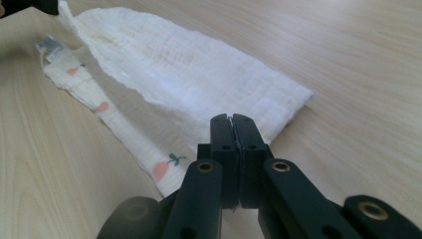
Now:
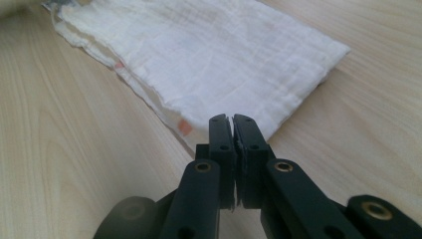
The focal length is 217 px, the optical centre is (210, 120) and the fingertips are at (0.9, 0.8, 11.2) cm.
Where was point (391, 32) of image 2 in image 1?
[350, 73]
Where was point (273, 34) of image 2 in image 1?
[244, 77]
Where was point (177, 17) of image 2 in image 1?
[157, 57]
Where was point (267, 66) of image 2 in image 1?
[238, 108]
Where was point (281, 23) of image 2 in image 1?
[252, 67]
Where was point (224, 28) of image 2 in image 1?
[199, 70]
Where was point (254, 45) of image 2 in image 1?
[227, 87]
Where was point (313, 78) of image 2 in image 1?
[279, 120]
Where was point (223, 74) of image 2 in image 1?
[198, 113]
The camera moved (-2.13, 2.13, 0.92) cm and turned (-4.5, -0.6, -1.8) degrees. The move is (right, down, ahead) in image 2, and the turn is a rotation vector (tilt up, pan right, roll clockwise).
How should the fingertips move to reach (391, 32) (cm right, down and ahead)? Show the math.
In image 1: (350, 73)
Lens distortion: small
Corrected for the turn = (350, 73) rotated by (4.5, 0.6, 1.8) degrees = (358, 59)
Shift in x = 358 - 391 = -33 px
Pixels from centre = 358 - 210 = 148 px
Depth = (focal length · move right - pixels from centre · move ahead) / shift = (217 · (-2.13) - 148 · 0.92) / (-33) = (-462.21 - 136.16) / (-33) = -598.37 / (-33) = 18.1 cm
Right of the camera ≈ 15.3 cm
Down from the camera ≈ -7.4 cm
Offset = (right, down, depth) - fingertips = (15.3, -7.4, 18.1) - (0.9, 0.8, 11.2) = (14.4, -8.2, 6.9) cm
Would closing now pinch that exact spot? no
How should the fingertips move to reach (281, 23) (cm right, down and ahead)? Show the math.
In image 1: (252, 67)
Lens distortion: small
Corrected for the turn = (252, 67) rotated by (4.5, 0.6, 1.8) degrees = (257, 50)
Shift in y = 50 - 23 = 27 px
Pixels from centre = 50 - 120 = -70 px
Depth = (focal length · move down - pixels from centre · move ahead) / shift = (217 · 2.13 - (-70) · 0.92) / 27 = (462.21 - (-64.4)) / 27 = 526.61 / 27 = 19.5 cm
Right of the camera = (x - centre x) · depth / focal length = (281 - 210) · 19.5 / 217 = 6.4 cm
Down from the camera = (y - centre y) · depth / focal length = (23 - 120) · 19.5 / 217 = -8.7 cm
Offset = (right, down, depth) - fingertips = (6.4, -8.7, 19.5) - (0.9, 0.8, 11.2) = (5.5, -9.5, 8.3) cm
Would closing now pinch that exact spot? no
